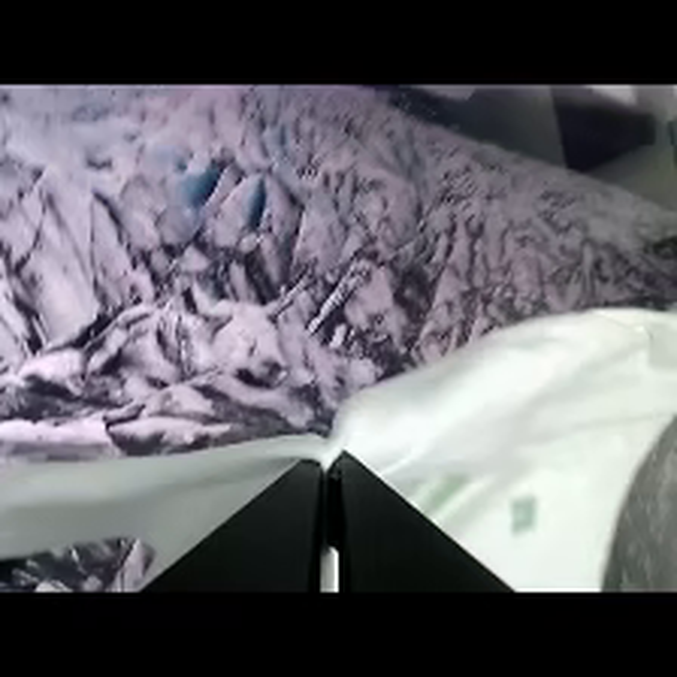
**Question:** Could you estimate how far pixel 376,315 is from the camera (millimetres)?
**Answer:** 603

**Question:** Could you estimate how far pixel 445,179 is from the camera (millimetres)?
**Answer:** 708

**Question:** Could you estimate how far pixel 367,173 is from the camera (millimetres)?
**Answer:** 641

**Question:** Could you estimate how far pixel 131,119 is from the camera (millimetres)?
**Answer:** 508

